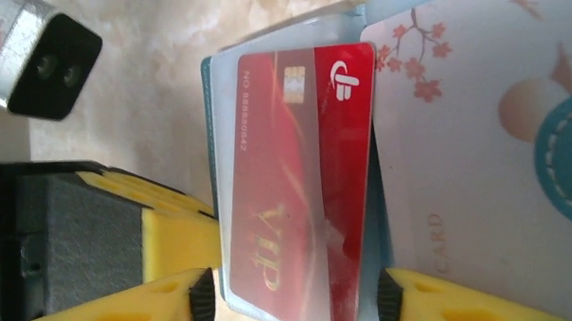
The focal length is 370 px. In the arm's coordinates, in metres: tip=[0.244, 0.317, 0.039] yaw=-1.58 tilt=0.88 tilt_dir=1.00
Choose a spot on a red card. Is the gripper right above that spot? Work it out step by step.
Red card: at (278, 265)
Spot straight below the gripper: (333, 272)
Gap right in the image ≈ -0.021 m
Gap up in the image ≈ -0.003 m
Image right, in the arm's axes = (cos(yaw), sin(yaw)) = (cos(-1.58), sin(-1.58)) = (-0.009, -1.000)
Image up, in the arm's axes = (-sin(yaw), cos(yaw)) = (1.000, -0.009)
Move = gap right × image right + gap up × image up = -0.021 × (-0.009, -1.000) + (-0.003) × (1.000, -0.009) = (-0.003, 0.021) m
Goal = tip + move = (0.244, 0.317) + (-0.003, 0.021) = (0.241, 0.338) m
Length of the move = √((-0.003)² + 0.021²) = 0.021 m
Lined up (within 0.02 m)? 0.021 ≥ 0.02, so no
